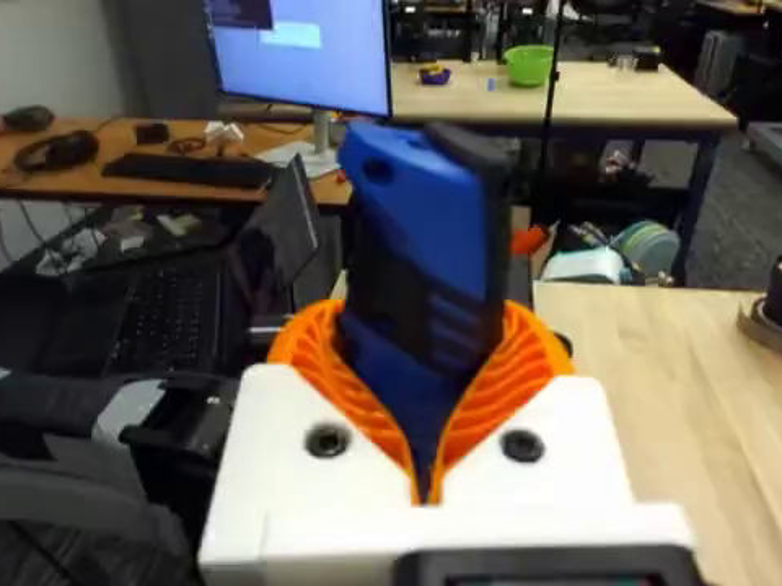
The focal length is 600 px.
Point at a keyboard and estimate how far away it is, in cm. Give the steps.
Pixel: (166, 331)
Edges: (123, 319), (217, 319)
Size in pixels = 217 − 123 = 94 px
Physical size ≈ 12.9 cm
Distance = focal length × physical size / size in pixels = 600 × 12.9 / 94 = 82.3 cm
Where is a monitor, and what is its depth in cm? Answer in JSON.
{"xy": [302, 48], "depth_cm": 154.6}
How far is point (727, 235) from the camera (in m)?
3.198
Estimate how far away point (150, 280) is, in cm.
89.5
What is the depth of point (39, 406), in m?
0.392
